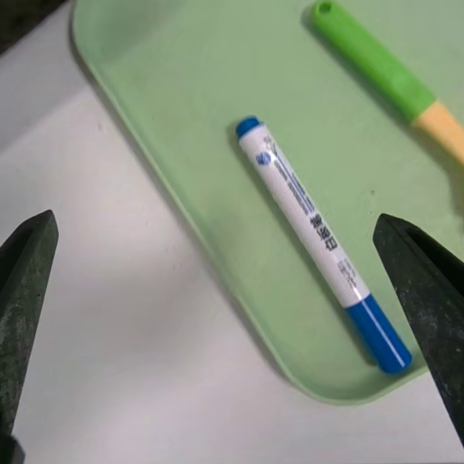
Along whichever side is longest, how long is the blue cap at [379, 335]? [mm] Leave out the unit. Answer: 38
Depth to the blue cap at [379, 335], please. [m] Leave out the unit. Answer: 0.205
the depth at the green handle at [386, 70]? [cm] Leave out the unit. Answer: 20.7
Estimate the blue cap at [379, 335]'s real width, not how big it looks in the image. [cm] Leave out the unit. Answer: 1.6
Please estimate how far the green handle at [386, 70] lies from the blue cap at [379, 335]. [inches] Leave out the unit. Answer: 5.1
